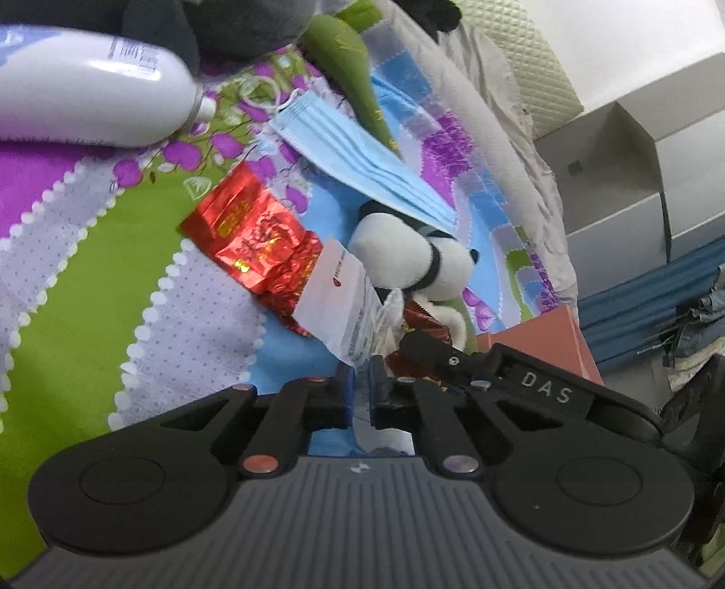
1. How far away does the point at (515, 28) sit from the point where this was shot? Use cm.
It's about 122.6 centimetres away.
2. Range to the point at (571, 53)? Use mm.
Around 1294 millimetres.
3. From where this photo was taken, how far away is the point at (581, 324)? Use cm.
It's roughly 213.4 centimetres from the lens.
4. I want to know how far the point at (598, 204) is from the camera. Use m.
Somewhere near 1.650 metres.
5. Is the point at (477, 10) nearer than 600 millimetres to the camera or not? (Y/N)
N
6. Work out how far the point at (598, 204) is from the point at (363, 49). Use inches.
Somewhere around 76.4 inches.
